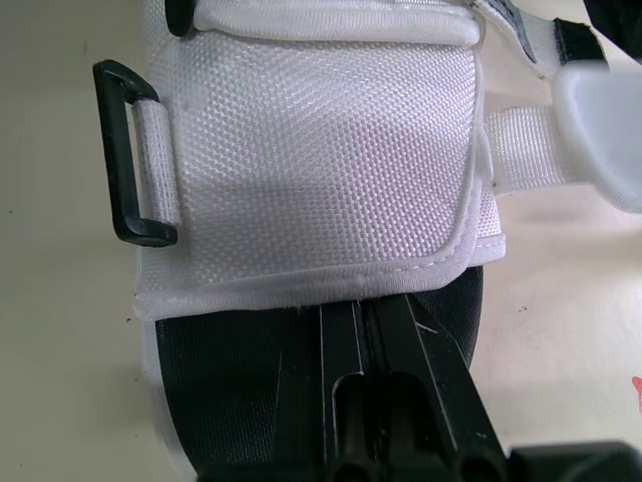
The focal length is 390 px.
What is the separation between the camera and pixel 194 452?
0.09 metres

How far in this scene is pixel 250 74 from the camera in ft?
0.25

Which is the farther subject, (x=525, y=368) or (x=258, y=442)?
(x=525, y=368)

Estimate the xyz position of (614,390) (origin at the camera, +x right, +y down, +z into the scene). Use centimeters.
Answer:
(10.9, 5.6, 14.5)

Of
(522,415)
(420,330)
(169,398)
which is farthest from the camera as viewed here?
(522,415)

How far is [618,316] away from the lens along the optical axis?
6.18 inches

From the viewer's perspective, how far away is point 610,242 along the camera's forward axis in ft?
0.56

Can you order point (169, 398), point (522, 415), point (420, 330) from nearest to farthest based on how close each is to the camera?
point (420, 330) < point (169, 398) < point (522, 415)

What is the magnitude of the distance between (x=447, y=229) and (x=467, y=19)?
1.99 inches

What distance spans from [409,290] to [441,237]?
13mm

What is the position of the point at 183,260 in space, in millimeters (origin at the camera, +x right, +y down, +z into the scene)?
(-28, 4, 78)

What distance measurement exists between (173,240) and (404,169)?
48 millimetres

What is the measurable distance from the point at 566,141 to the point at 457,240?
38 mm

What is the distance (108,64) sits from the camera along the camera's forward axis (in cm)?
6.9

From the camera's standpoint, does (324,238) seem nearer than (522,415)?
Yes

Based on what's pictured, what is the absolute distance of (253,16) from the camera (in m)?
0.08

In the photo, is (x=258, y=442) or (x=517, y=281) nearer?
(x=258, y=442)

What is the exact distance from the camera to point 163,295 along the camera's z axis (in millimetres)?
79

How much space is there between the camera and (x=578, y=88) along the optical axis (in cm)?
8.8

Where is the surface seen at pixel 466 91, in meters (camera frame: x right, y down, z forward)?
(0.033, -0.034, 0.089)

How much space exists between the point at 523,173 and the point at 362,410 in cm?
6.7

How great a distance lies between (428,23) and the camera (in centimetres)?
8.4
